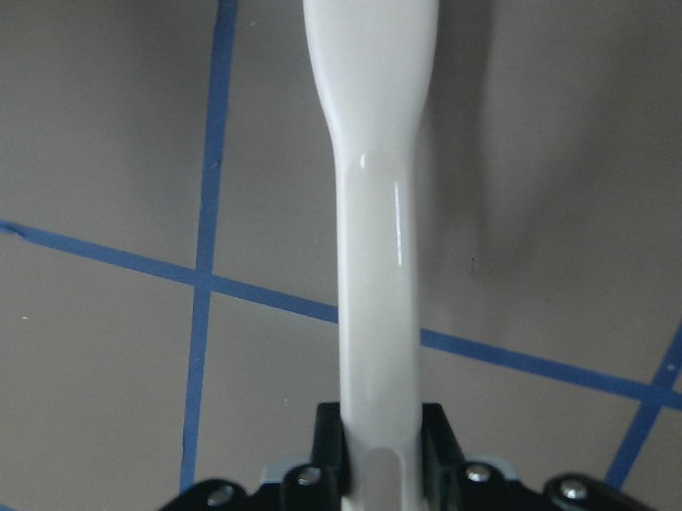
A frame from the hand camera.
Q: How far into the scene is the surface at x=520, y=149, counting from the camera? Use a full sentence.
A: Measured from the camera, the surface at x=520, y=149 is 21.5 cm away.
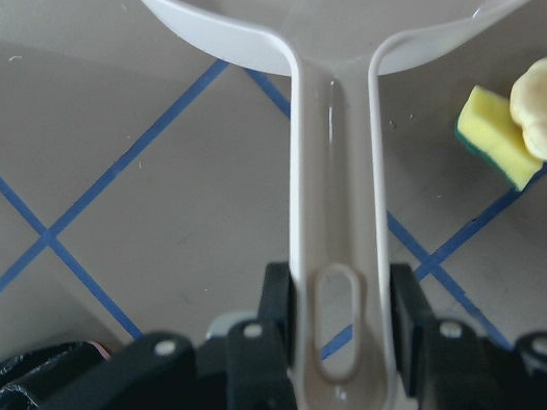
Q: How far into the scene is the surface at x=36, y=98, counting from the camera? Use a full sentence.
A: Measured from the camera, the surface at x=36, y=98 is 43.7 cm away.
